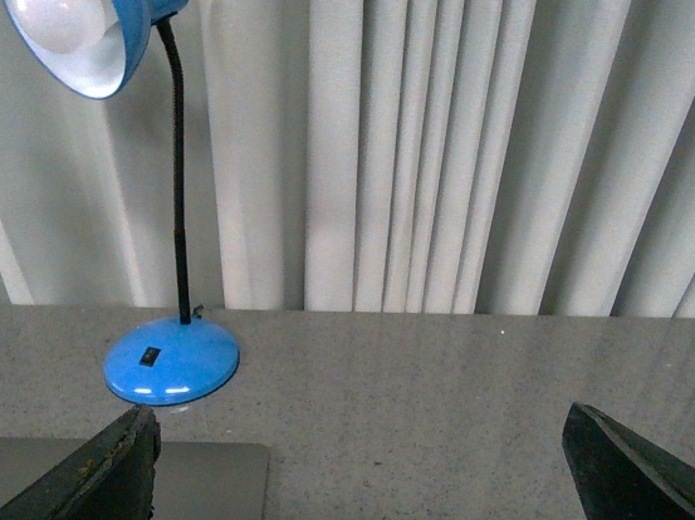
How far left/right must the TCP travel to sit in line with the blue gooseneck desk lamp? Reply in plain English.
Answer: That's 6.5 inches left.
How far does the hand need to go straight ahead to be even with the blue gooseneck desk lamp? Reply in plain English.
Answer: The blue gooseneck desk lamp: 12.6 inches.
